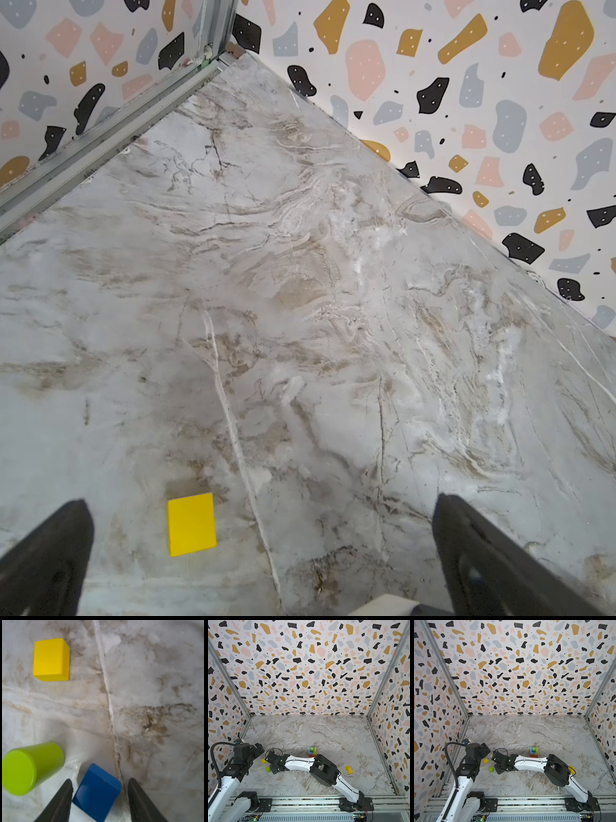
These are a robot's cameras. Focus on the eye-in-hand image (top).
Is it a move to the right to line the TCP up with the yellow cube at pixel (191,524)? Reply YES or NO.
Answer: NO
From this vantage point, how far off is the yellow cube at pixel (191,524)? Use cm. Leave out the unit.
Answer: 22.6
